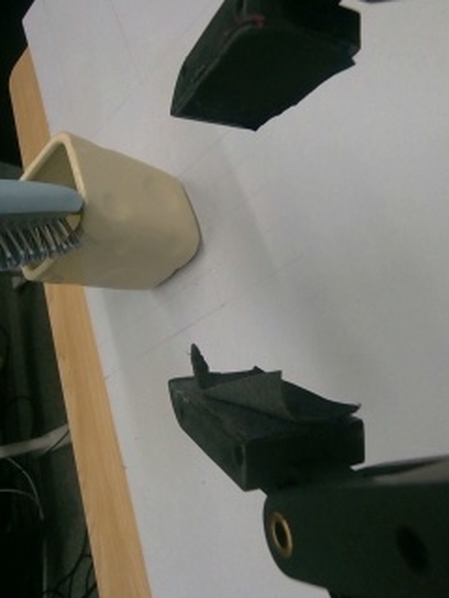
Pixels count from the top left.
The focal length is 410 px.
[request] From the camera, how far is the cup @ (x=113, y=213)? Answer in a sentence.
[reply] I'd say 24.4 cm.
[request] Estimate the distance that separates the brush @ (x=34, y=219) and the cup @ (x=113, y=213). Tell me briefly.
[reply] Roughly 5.6 cm.
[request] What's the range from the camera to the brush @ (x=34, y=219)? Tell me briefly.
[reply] Around 19.5 cm.
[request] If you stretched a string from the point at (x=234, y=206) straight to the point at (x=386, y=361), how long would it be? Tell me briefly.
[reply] Around 15.1 cm.
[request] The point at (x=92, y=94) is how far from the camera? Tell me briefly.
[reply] Close to 42.7 cm.
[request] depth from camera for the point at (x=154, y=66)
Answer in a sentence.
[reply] Its depth is about 36.8 cm.
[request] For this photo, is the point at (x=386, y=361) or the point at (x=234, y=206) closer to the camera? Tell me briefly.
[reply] The point at (x=386, y=361).
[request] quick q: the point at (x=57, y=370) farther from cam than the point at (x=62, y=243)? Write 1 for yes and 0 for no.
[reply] 1
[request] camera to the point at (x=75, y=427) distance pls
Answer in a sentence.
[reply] I'd estimate 43.6 cm.
